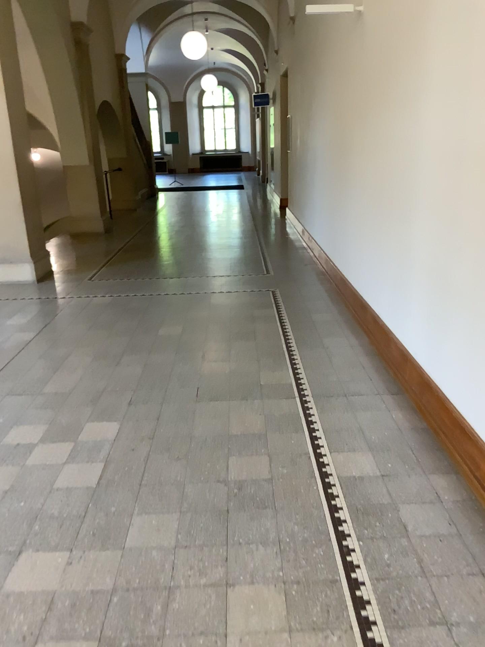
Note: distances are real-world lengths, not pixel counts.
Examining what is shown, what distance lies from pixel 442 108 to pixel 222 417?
1.95 metres

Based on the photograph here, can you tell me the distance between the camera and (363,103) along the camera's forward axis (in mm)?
4113

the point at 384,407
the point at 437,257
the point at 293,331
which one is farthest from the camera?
the point at 293,331

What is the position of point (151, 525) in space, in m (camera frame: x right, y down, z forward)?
(-0.36, 0.85, 2.19)

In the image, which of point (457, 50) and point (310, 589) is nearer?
point (310, 589)

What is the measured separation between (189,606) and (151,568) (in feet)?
0.75

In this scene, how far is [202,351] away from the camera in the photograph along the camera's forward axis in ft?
13.1

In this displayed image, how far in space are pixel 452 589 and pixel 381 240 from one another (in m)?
2.46

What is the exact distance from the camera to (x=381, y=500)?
2.29 m

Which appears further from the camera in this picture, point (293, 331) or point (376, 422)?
point (293, 331)

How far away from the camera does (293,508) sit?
7.43 feet

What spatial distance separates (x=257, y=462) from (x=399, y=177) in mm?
1951

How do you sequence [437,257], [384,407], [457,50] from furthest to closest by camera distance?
[384,407] > [437,257] > [457,50]

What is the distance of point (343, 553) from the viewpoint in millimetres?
2008

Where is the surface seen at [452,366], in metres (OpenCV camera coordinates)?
(1.04, 0.25, 2.65)

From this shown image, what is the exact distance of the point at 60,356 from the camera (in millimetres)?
3975

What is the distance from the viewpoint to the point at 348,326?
442 cm

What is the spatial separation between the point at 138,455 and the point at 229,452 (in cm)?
45

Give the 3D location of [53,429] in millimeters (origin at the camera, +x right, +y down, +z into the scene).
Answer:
(-1028, 618, 2941)

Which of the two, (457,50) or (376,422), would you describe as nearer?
(457,50)

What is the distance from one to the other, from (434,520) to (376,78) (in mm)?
2940

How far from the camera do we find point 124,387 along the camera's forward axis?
3453mm

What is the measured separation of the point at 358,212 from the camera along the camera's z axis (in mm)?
4449
